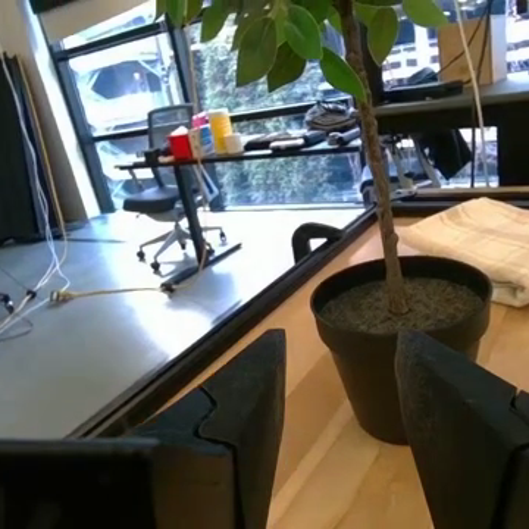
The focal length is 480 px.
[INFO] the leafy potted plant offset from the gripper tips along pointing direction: 23 cm.
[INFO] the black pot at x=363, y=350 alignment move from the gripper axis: 3 cm to the right and 9 cm down.
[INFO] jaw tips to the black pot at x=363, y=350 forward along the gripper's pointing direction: 15 cm.
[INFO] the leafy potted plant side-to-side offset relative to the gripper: 8 cm to the right.
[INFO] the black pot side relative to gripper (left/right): Right.
